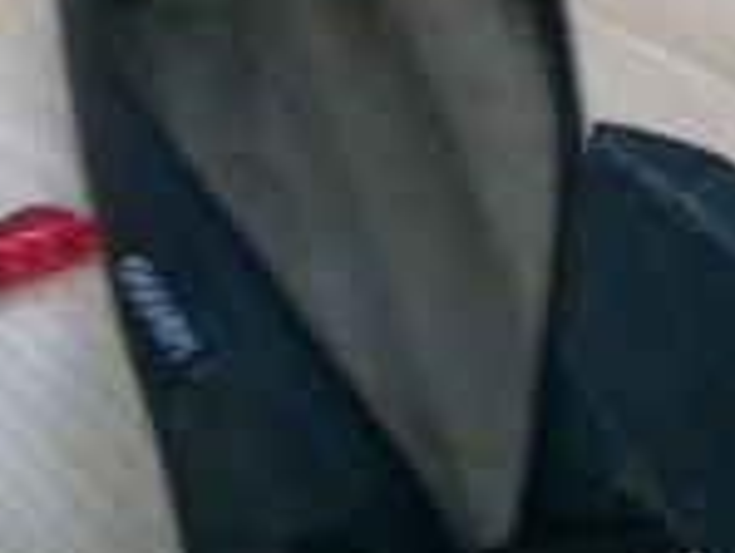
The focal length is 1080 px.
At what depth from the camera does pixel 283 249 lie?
0.813ft

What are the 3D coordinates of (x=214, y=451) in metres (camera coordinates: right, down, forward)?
(-0.022, 0.025, 0.156)

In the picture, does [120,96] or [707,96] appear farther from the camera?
[707,96]

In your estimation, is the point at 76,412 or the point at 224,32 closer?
the point at 76,412

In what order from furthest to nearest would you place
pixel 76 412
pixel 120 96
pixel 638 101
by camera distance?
pixel 638 101 → pixel 76 412 → pixel 120 96

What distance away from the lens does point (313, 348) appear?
15.2 cm

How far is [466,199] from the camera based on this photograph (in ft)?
0.88

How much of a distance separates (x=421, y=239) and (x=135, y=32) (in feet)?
0.31

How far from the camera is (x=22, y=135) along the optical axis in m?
0.25

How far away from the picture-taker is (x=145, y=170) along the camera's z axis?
15.7cm

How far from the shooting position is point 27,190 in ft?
0.79

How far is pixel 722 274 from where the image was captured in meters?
0.09

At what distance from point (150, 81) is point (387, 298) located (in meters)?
0.08

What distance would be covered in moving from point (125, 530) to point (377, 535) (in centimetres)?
7.6

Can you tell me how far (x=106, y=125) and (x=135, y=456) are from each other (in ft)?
0.24

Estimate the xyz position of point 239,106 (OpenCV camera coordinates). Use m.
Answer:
(-0.033, -0.043, 0.270)

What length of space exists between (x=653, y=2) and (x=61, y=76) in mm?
176

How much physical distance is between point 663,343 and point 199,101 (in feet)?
0.64

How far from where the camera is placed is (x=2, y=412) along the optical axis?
0.21 m

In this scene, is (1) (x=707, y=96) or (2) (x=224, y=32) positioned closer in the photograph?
(2) (x=224, y=32)

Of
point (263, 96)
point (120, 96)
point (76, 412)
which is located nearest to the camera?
point (120, 96)

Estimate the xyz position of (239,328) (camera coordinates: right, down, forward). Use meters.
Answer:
(-0.018, 0.007, 0.152)

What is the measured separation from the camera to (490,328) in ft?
0.81
